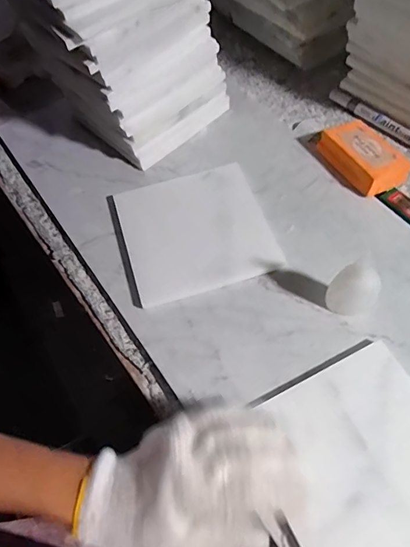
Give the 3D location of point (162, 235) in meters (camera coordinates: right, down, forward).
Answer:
(-0.047, -0.041, 0.490)

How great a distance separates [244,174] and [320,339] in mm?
215

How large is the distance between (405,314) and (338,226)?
0.379ft

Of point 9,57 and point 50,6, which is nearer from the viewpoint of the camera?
point 50,6

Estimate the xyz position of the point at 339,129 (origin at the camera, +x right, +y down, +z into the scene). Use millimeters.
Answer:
(154, -165, 518)

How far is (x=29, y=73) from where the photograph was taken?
64.2 cm

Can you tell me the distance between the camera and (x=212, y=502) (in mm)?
298

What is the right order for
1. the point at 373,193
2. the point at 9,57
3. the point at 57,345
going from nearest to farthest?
1. the point at 373,193
2. the point at 9,57
3. the point at 57,345

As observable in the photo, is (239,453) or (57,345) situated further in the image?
(57,345)

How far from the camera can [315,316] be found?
442 mm

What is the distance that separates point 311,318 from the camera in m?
0.441

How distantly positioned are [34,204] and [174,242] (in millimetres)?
196

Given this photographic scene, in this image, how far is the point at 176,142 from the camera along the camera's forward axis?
1.853 feet

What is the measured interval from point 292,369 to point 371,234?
17.3cm

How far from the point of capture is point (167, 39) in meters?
0.476

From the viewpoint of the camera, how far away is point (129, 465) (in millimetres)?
331

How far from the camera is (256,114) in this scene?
1.965 feet

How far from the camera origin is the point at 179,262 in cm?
47.4

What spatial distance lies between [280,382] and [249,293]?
94 millimetres

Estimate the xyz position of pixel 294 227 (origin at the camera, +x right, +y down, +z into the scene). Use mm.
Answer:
(98, -50, 493)

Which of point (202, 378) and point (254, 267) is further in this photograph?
point (254, 267)

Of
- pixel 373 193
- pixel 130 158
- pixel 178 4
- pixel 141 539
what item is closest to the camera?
pixel 141 539

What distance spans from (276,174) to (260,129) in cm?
8.4
